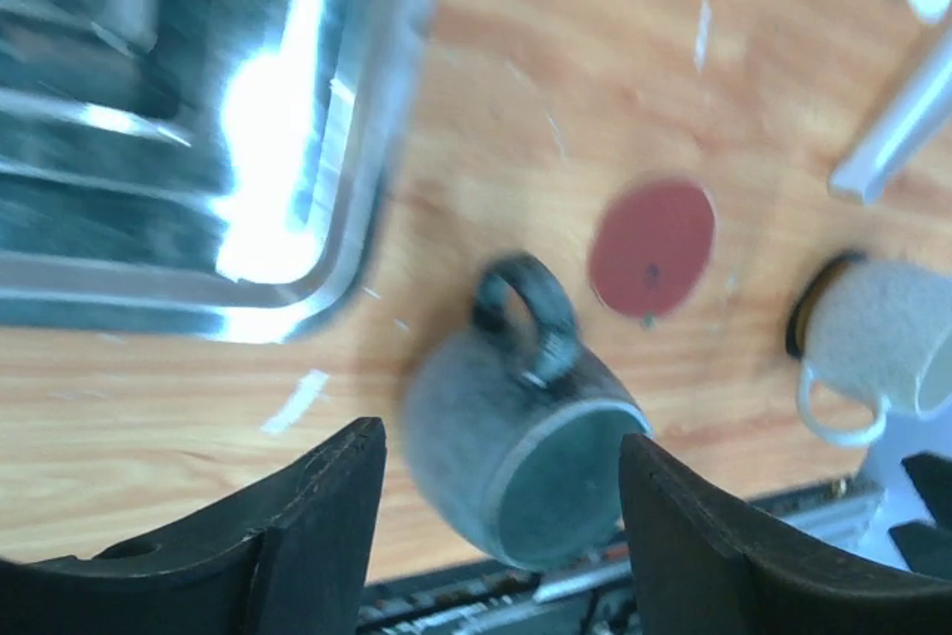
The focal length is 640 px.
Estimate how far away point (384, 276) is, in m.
0.266
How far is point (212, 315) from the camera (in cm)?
22.8
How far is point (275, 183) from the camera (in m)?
0.226
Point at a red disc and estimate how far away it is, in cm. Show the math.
Location: (656, 236)
Endpoints: (619, 312), (686, 179)
Size in pixels = √((686 − 619)² + (312 − 179)²) = 149 px
Real size ≈ 7.6 cm
Depth = focal length × real size / size in pixels = 640 × 7.6 / 149 = 32.6 cm
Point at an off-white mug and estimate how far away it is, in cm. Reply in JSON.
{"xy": [896, 340], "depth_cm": 37.8}
